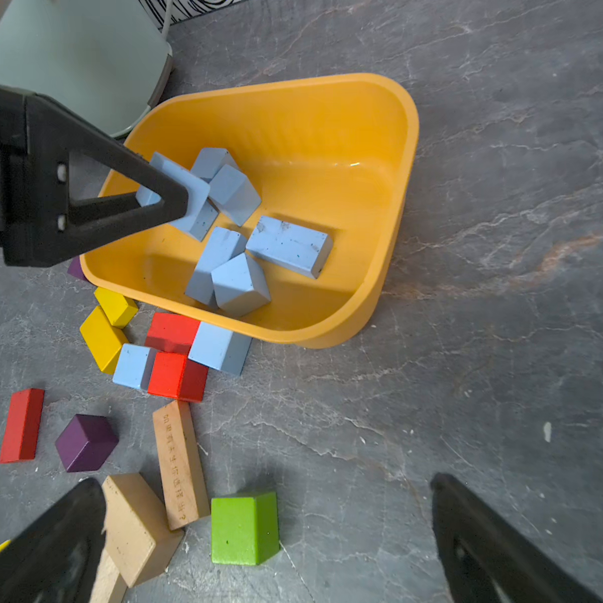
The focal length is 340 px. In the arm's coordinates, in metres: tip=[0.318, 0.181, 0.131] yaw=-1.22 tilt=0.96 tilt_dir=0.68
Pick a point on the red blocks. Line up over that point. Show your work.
Red blocks: pixel (172, 331)
Going straight down, the gripper lands at: (355, 477)
Gap right in the picture ≈ -0.133 m
Gap up in the picture ≈ 0.096 m
Picture right, in the arm's axes = (cos(yaw), sin(yaw)) = (cos(-1.22), sin(-1.22)) = (0.344, -0.939)
Picture up, in the arm's axes = (-sin(yaw), cos(yaw)) = (0.939, 0.344)
Move = gap right · picture right + gap up · picture up = -0.133 · (0.344, -0.939) + 0.096 · (0.939, 0.344) = (0.044, 0.158) m
Goal = tip + move = (0.318, 0.181) + (0.044, 0.158) = (0.362, 0.339) m
Length of the move = √(0.044² + 0.158²) = 0.164 m
Lined up before the move (within 0.02 m)? 0.164 ≥ 0.02, so no
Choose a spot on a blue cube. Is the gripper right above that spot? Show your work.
Blue cube: pixel (134, 366)
Going straight down, the gripper lands at: (355, 477)
Gap right in the picture ≈ -0.154 m
Gap up in the picture ≈ 0.069 m
Picture right, in the arm's axes = (cos(yaw), sin(yaw)) = (cos(-1.22), sin(-1.22)) = (0.344, -0.939)
Picture up, in the arm's axes = (-sin(yaw), cos(yaw)) = (0.939, 0.344)
Move = gap right · picture right + gap up · picture up = -0.154 · (0.344, -0.939) + 0.069 · (0.939, 0.344) = (0.012, 0.168) m
Goal = tip + move = (0.318, 0.181) + (0.012, 0.168) = (0.330, 0.349) m
Length of the move = √(0.012² + 0.168²) = 0.168 m
Lined up (within 0.02 m)? 0.168 ≥ 0.02, so no
